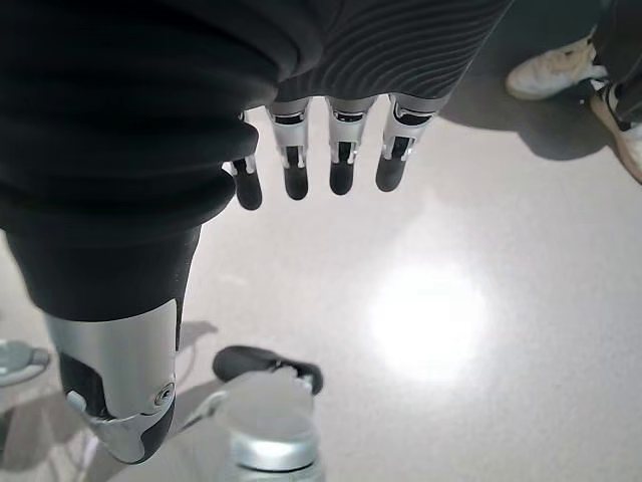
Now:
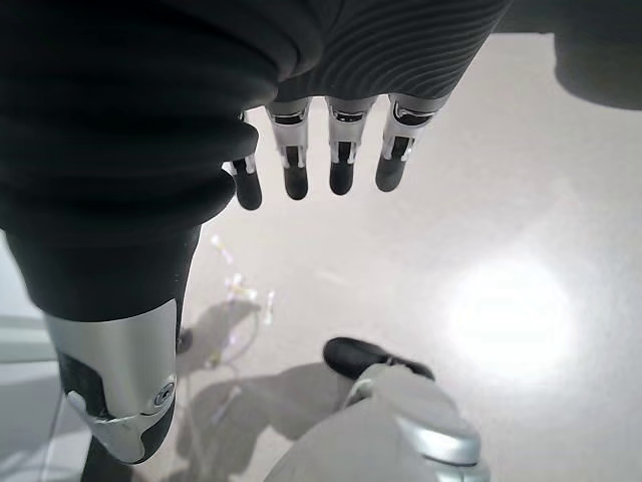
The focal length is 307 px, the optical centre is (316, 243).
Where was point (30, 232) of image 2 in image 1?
on the gripper
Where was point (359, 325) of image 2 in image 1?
[256, 334]
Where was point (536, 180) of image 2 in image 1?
[411, 189]
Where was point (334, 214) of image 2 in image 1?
[231, 223]
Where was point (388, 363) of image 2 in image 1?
[276, 366]
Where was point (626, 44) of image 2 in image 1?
[479, 76]
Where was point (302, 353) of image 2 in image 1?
[196, 369]
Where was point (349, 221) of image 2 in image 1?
[246, 229]
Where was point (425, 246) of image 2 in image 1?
[319, 251]
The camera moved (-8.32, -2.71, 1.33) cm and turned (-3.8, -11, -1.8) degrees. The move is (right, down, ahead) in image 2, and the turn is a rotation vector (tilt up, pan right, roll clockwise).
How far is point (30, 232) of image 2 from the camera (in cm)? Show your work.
Same point in image 1: it moves with the camera, so can't triangulate
Depth ~ 4.5 cm
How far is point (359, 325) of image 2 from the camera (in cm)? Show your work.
Same point in image 1: (256, 334)
Lens distortion: small
Corrected for the turn = (256, 334) rotated by (3.8, 11, 1.8) degrees = (314, 310)
Shift in x = 314 - 359 = -45 px
Pixels from centre = 314 - 316 = -2 px
Depth = (focal length * move right - pixels from centre * move ahead) / shift = (307 * (-8.32) - (-2) * 1.33) / (-45) = (-2554.24 - (-2.66)) / (-45) = -2551.58 / (-45) = 56.7 cm
